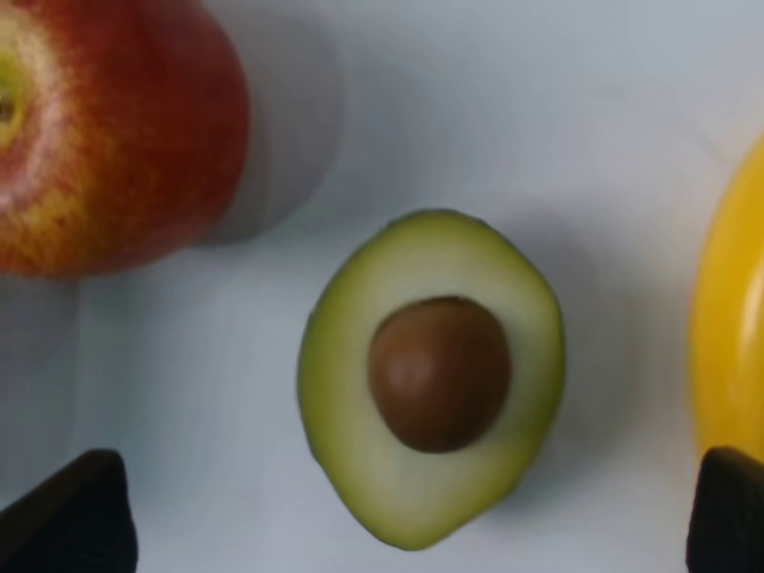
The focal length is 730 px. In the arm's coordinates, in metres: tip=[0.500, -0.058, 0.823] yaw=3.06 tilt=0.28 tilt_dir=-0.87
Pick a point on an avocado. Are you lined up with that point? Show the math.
Avocado: at (436, 382)
Where the gripper would land: (428, 384)
Gap right in the picture ≈ 0.002 m
Gap up in the picture ≈ 0.001 m
Picture right, in the arm's axes = (cos(yaw), sin(yaw)) = (cos(3.06), sin(3.06)) = (-0.997, 0.082)
Picture up, in the arm's axes = (-sin(yaw), cos(yaw)) = (-0.082, -0.997)
Move = gap right * picture right + gap up * picture up = 0.002 * (-0.997, 0.082) + 0.001 * (-0.082, -0.997) = (-0.002, -0.001) m
New position = tip + move = (0.500, -0.058) + (-0.002, -0.001) = (0.498, -0.059) m
Distance to move = sqrt((-0.002)^2 + (-0.001)^2) = 0.002 m
Lined up (within 0.02 m)? 0.002 < 0.02, so yes
